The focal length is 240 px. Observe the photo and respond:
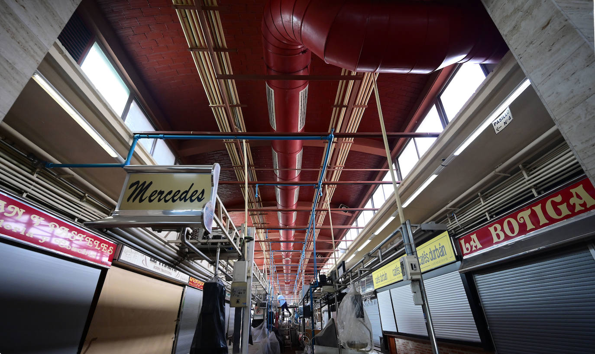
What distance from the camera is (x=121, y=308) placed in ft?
16.6

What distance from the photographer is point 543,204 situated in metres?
3.45

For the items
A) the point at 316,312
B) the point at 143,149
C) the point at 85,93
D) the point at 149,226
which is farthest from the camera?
the point at 316,312

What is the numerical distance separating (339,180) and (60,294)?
26.7 ft

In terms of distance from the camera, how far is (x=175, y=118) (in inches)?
265

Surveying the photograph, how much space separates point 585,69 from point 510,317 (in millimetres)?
4302

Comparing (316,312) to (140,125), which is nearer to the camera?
(140,125)

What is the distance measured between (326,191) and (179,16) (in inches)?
220

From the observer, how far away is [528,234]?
3.60 meters

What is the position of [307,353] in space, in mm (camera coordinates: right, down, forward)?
(317, 5506, 7555)

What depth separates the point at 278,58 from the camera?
370cm

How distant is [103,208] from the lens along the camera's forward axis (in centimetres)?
470

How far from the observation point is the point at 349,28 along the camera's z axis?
2.57 meters

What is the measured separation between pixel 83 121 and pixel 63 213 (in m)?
1.73

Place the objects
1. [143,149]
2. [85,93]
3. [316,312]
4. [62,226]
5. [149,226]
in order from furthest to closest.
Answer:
[316,312], [143,149], [62,226], [85,93], [149,226]

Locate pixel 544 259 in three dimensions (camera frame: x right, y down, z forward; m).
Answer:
(3.64, 1.21, 3.58)

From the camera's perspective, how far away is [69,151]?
12.3 ft

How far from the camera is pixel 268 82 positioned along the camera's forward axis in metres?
4.22

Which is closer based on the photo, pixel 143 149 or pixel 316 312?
pixel 143 149

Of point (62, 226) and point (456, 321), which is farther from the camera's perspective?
point (456, 321)

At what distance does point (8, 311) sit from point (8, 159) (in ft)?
6.43

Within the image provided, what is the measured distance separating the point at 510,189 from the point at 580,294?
1610 mm

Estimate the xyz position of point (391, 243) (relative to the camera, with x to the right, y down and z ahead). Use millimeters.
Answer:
(2873, 2037, 7438)
